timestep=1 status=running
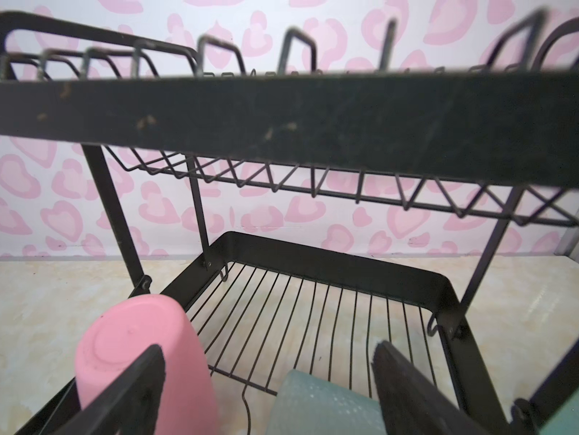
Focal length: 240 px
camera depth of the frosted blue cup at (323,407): 14 centimetres
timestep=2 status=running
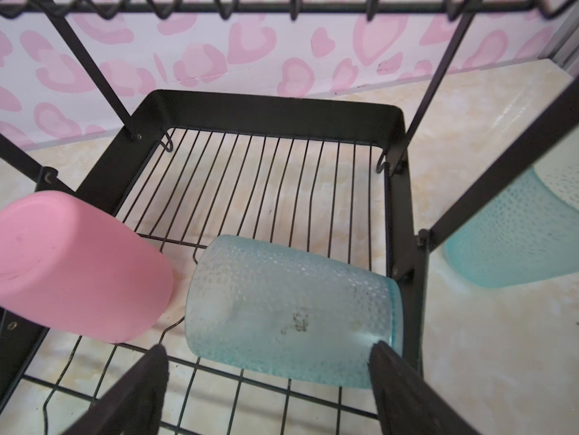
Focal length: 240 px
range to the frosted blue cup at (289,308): 13 centimetres
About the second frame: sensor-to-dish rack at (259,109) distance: 27 centimetres
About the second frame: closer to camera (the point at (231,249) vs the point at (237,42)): the point at (231,249)
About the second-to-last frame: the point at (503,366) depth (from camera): 27 centimetres
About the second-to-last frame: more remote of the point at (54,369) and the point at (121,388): the point at (54,369)
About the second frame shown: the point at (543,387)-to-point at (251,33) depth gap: 12 centimetres
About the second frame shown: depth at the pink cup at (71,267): 12 centimetres
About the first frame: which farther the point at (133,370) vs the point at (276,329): the point at (276,329)
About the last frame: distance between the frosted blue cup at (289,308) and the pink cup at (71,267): 12 centimetres
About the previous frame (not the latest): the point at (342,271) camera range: 32 centimetres
